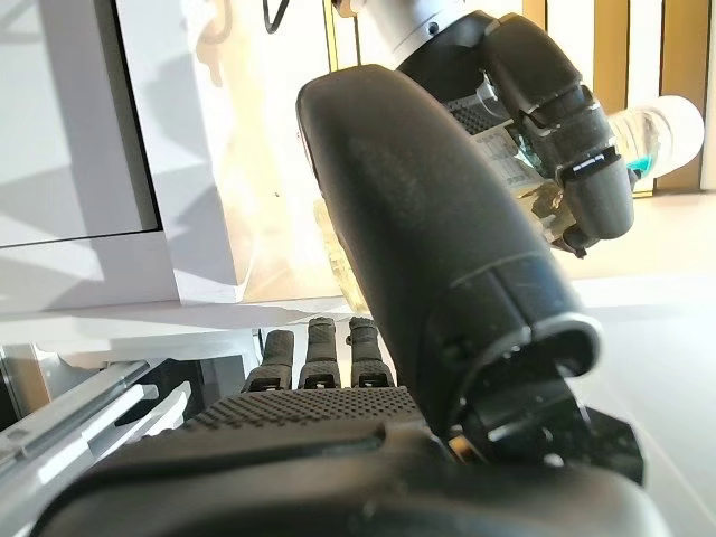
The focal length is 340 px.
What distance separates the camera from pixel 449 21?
0.173 meters

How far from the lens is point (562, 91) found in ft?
0.410

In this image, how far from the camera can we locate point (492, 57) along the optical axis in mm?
151

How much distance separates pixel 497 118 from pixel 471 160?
161mm

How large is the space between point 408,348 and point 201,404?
36.5 cm

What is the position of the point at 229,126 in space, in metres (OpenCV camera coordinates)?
(-0.080, -0.089, 0.223)

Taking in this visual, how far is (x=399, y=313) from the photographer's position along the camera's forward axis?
60 millimetres

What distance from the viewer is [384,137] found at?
67 millimetres

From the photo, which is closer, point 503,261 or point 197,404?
point 503,261

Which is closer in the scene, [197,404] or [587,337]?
[587,337]

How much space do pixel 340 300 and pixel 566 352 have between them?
6.56 inches

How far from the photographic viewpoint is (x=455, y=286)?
0.177 feet

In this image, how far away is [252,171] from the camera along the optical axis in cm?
25.4

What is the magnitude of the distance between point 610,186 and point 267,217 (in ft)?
0.744

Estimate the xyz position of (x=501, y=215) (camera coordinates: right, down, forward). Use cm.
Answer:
(2.5, -0.8, 5.7)

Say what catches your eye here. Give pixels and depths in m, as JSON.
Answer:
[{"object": "bottle", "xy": [660, 124], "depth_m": 0.161}]

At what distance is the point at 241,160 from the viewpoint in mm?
236
